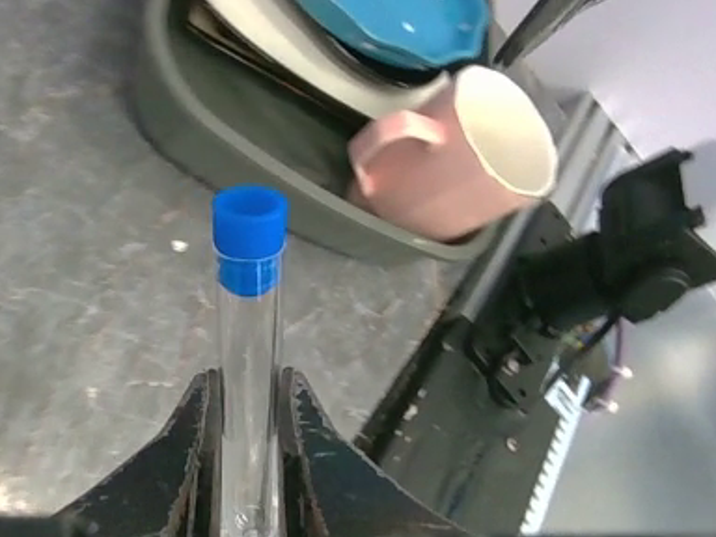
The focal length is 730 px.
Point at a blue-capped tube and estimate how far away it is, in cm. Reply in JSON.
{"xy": [247, 211], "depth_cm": 12.1}
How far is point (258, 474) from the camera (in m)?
0.152
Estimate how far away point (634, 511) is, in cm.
55.3
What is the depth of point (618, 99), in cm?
74.8
